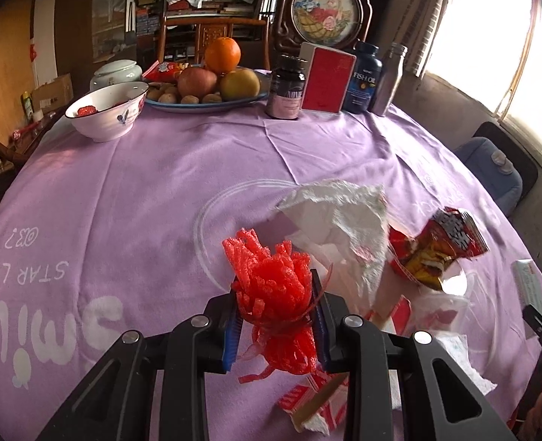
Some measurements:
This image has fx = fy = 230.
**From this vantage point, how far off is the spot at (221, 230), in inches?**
8 inches

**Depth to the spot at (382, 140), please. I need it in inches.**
15 inches

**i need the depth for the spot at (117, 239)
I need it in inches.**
7 inches

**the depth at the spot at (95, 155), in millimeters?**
258 millimeters

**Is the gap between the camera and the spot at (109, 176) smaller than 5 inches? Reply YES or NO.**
NO

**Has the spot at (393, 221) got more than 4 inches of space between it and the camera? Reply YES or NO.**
YES

